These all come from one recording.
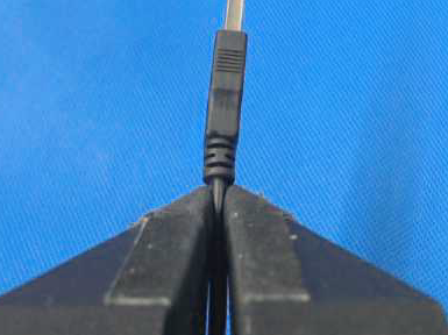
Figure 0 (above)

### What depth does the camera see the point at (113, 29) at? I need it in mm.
262 millimeters.

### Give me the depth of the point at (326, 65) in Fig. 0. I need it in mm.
252 millimeters.

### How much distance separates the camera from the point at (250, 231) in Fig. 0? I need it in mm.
113 millimeters.

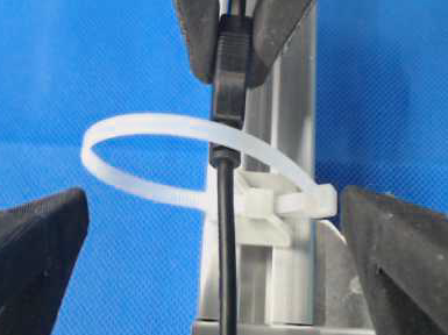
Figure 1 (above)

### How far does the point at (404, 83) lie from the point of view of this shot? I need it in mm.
250 millimeters.

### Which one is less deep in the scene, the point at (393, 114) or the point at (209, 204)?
The point at (209, 204).

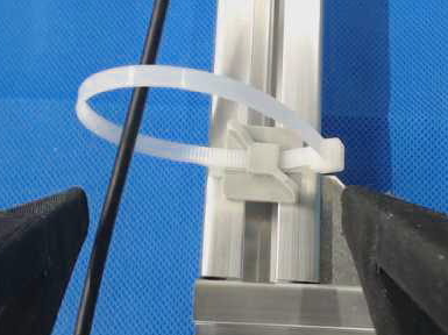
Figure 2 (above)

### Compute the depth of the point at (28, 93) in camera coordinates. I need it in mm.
241 millimeters.

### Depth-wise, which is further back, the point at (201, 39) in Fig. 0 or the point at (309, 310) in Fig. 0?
The point at (201, 39) in Fig. 0.

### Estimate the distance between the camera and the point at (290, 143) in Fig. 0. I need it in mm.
240 millimeters.

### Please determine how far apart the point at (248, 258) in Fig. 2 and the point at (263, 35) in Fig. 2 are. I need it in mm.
64 millimeters.

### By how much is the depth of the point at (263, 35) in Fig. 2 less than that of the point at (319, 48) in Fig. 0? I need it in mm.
41 millimeters.

